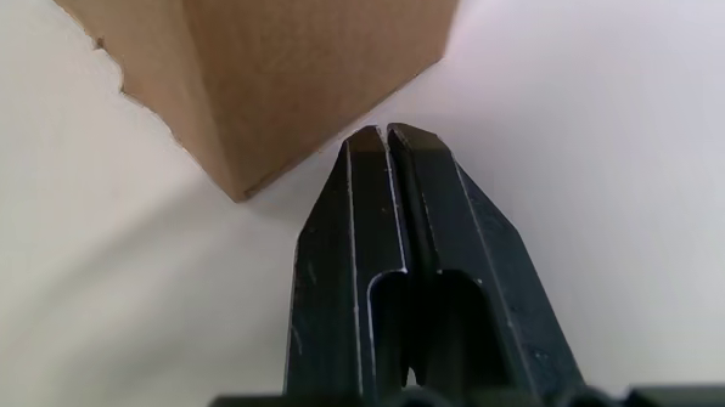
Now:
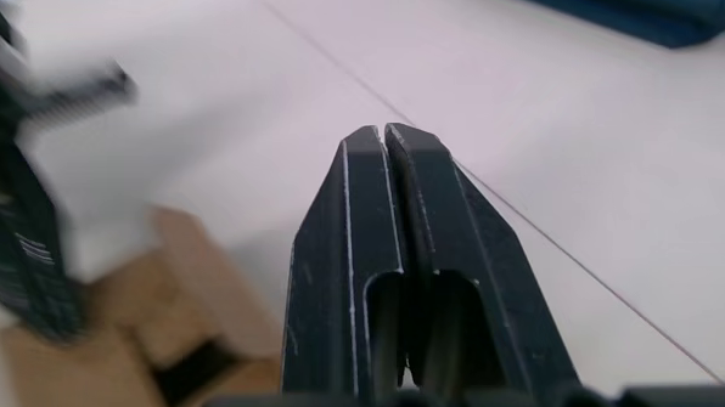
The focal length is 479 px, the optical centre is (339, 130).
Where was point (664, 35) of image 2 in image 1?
out of view
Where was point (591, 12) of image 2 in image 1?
out of view
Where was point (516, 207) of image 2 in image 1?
out of view
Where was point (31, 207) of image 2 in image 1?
out of view
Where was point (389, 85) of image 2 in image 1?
out of view
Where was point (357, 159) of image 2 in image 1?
on the gripper
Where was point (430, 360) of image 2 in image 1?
on the gripper
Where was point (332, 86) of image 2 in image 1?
out of view
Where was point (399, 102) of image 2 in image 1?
out of view
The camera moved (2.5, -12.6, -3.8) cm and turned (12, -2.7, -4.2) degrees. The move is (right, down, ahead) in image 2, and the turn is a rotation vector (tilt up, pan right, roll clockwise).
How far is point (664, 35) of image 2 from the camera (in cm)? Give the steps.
In image 1: out of view, so can't triangulate
Depth ≈ 37.8 cm
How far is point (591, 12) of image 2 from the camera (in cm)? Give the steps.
In image 1: out of view, so can't triangulate
Depth ≈ 40.4 cm
